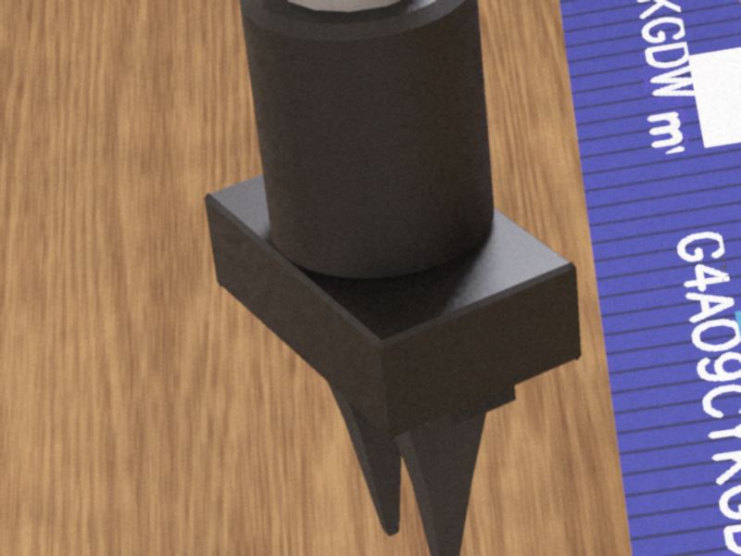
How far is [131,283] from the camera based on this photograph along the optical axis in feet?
7.58

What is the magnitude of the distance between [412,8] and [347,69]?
0.071 ft

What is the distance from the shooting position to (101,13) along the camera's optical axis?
2584mm

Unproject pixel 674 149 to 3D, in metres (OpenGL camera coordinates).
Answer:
(0.149, 0.063, -1.219)

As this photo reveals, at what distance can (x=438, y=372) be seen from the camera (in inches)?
24.86

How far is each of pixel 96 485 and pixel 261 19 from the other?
1572mm

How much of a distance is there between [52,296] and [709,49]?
1163 millimetres

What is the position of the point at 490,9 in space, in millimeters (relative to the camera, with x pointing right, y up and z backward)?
(119, 267, -2473)

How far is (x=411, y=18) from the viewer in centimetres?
60.4

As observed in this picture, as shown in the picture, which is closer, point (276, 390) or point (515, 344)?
point (515, 344)

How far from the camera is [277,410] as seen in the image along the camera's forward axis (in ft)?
7.12

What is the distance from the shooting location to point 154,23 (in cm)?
255.7

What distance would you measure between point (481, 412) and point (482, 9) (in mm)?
1853

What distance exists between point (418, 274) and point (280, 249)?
0.125 ft

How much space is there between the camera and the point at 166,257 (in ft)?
7.62

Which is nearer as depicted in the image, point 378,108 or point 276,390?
point 378,108

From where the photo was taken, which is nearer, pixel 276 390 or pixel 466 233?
pixel 466 233

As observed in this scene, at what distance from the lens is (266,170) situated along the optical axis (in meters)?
0.64

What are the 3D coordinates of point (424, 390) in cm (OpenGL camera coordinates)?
(1.4, -2.9, -63.2)

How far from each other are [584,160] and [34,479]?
1051 millimetres

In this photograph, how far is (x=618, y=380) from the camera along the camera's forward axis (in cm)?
112.7
